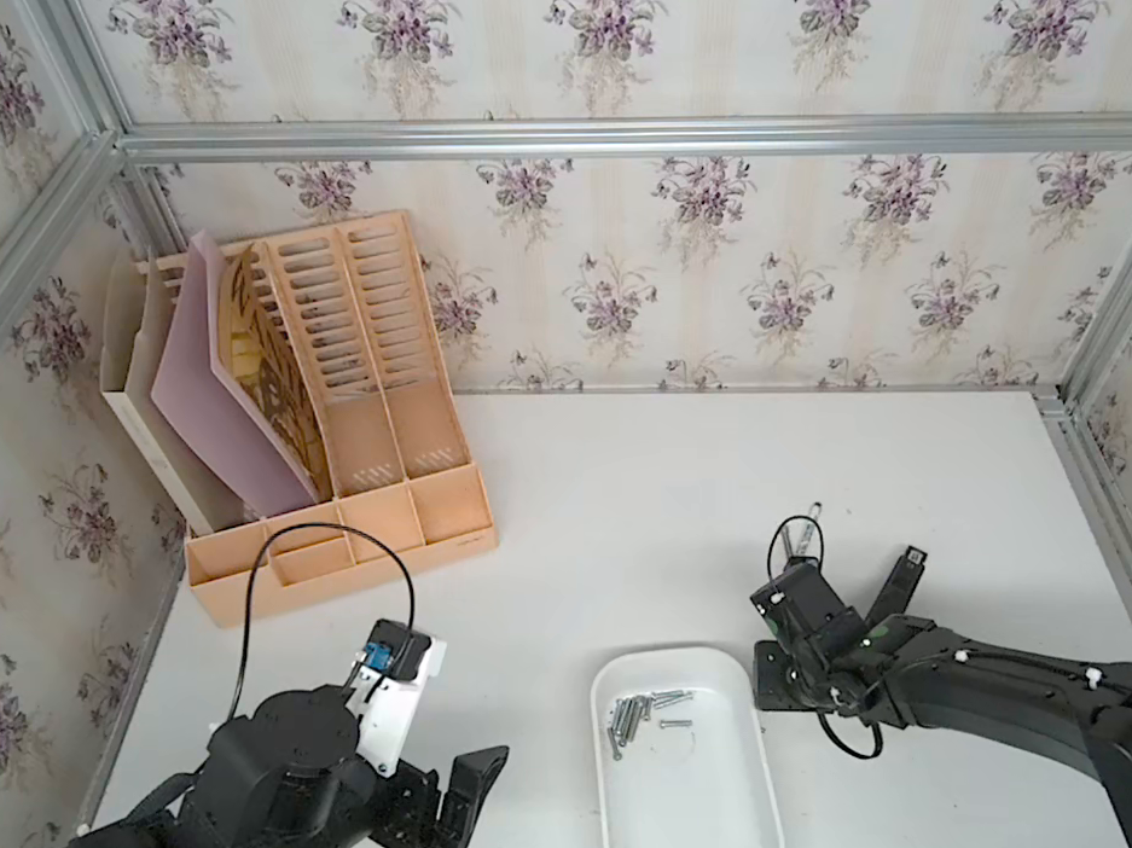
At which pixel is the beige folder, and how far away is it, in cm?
(140, 297), 88.6 cm
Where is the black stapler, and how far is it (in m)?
(910, 567), 1.012 m
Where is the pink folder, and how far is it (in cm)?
(184, 378), 83.9 cm
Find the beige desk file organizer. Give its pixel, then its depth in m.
(338, 327), 1.112 m
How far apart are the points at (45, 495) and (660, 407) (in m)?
0.741
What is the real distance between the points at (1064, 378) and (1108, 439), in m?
0.104
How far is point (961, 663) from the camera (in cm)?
60.7
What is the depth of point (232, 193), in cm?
105.2
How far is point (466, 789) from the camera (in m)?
0.570
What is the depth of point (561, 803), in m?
0.889
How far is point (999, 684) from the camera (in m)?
0.569
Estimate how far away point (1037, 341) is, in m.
1.224
